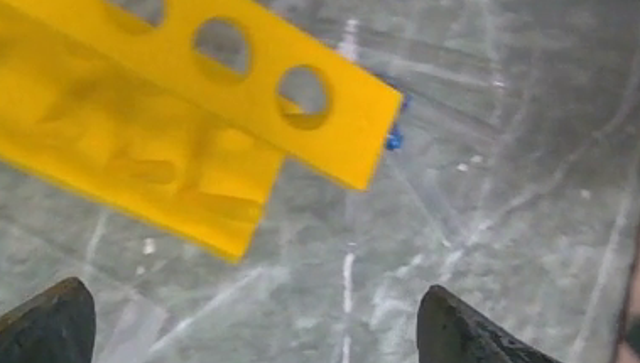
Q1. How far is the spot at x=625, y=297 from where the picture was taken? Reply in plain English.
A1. Close to 45.6 cm.

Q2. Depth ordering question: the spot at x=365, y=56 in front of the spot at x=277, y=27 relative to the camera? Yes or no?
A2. No.

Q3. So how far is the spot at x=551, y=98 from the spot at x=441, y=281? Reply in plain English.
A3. I get 12.5 cm.

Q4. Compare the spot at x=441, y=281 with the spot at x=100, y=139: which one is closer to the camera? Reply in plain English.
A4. Closer: the spot at x=100, y=139

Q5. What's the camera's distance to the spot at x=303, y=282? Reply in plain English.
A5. Somewhere near 34.9 cm.

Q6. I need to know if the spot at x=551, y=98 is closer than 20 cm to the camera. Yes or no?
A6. No.

